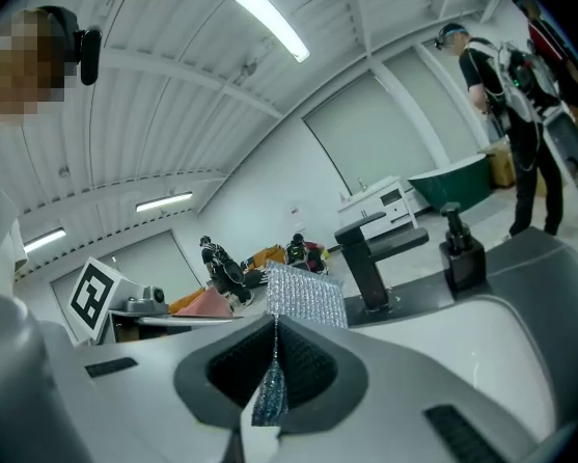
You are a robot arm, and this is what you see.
Please report the distance between the lens and the surface at (171, 257).
Answer:
3.49 meters
Distance to the surface at (191, 205) exceeds distance to the surface at (191, 136) by how much?
Answer:
2.14 meters
How far off is the surface at (297, 193) from whoever took this picture?
Answer:
3.02 meters
what is distance of the surface at (338, 259) to the camera
Answer:
2.59 meters
Distance of the surface at (380, 135) from the lens?
Answer:
2.19 meters
Looking at this photo, what's the depth of the surface at (386, 234)?
Answer:
2.28 meters
